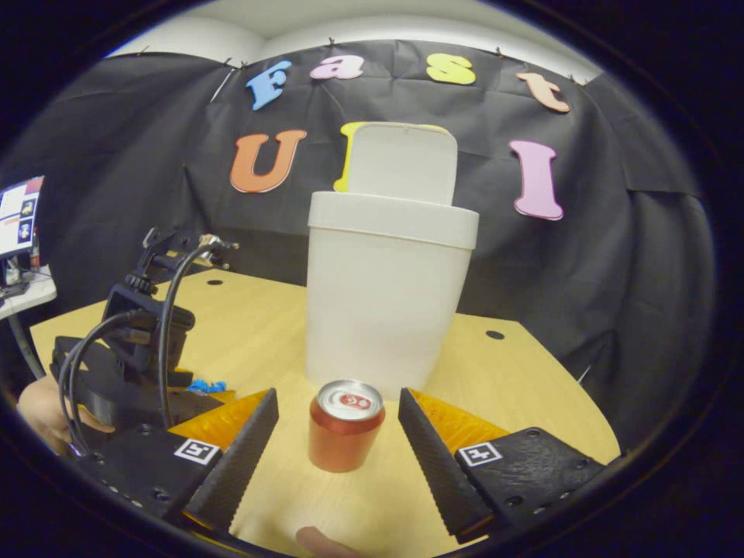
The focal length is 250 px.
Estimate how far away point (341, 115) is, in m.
0.68
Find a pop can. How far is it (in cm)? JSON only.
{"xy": [346, 425], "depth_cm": 16.0}
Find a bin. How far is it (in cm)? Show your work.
Pixel: (387, 291)
Endpoints: (308, 251), (467, 269)
Size in the image = √((467 − 308)² + (269 − 251)²) = 160 px
Actual size ≈ 18.7 cm
Distance = focal length × actual size ÷ size in the image = 250 × 18.7 ÷ 160 = 29.2 cm
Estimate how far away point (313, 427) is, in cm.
17.4
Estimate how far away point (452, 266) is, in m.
0.25
